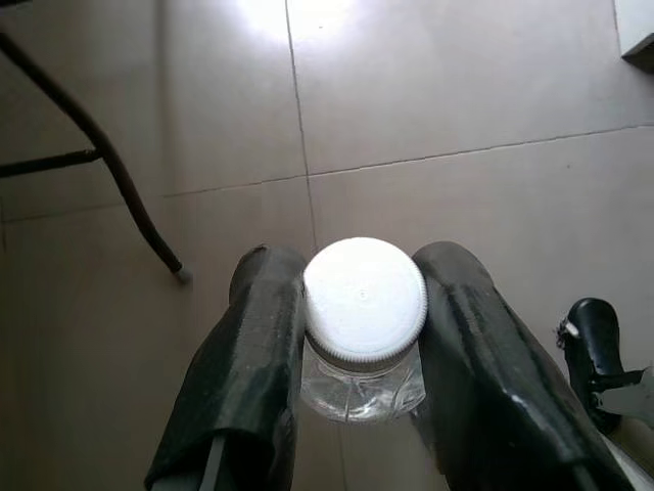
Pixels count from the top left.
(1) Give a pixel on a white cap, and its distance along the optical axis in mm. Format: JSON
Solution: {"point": [366, 303], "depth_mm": 85}
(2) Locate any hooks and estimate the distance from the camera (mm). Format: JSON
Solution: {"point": null, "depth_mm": null}
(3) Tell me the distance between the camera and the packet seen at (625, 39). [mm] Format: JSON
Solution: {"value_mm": null}
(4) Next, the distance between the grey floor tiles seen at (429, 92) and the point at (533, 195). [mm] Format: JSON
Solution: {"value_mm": 236}
